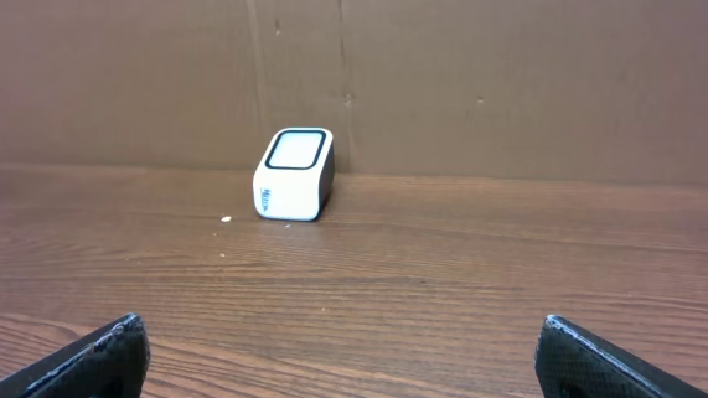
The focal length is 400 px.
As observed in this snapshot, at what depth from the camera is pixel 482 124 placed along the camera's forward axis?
1.952 ft

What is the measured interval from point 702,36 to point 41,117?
108.6 cm

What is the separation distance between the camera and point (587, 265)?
1.368 feet

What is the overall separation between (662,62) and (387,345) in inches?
19.67

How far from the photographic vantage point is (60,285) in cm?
43.0

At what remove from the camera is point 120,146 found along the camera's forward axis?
2.495 ft

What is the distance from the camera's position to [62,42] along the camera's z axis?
691 mm

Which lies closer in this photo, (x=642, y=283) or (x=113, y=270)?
(x=642, y=283)

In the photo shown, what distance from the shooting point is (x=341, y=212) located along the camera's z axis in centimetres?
54.5

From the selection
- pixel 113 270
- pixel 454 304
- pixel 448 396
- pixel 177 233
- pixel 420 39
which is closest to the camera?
pixel 448 396

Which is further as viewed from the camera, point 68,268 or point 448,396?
point 68,268

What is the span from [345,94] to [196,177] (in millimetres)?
294

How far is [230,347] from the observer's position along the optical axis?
0.34m

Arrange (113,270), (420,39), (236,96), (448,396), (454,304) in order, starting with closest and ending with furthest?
(448,396)
(454,304)
(113,270)
(420,39)
(236,96)

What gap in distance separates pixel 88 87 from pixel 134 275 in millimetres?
474

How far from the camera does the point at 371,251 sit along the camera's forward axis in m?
0.46

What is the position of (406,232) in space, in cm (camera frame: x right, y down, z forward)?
(6.3, 4.0, 49.4)

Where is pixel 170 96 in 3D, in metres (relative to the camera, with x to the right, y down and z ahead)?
(-0.322, -0.181, 0.688)

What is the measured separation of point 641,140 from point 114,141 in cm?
88.2

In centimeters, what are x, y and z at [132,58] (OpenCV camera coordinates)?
(-38.5, -24.3, 67.3)

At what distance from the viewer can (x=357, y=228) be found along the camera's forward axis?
1.658 ft

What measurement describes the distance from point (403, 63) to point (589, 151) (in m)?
0.29

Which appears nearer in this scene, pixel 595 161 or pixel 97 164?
pixel 595 161
